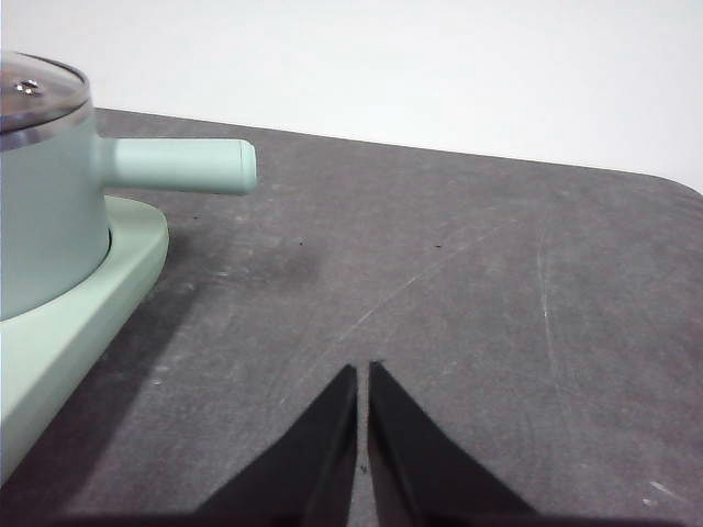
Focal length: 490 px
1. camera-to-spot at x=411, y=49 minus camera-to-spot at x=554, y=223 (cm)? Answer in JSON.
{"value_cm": 11.0}
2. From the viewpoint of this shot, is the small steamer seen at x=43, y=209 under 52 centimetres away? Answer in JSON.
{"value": true}
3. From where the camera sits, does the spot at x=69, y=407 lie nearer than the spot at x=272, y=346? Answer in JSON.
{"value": true}
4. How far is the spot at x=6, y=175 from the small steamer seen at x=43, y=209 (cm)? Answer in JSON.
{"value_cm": 2.4}
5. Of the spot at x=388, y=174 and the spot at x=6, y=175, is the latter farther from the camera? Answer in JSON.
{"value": false}
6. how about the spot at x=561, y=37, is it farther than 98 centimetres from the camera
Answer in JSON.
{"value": false}
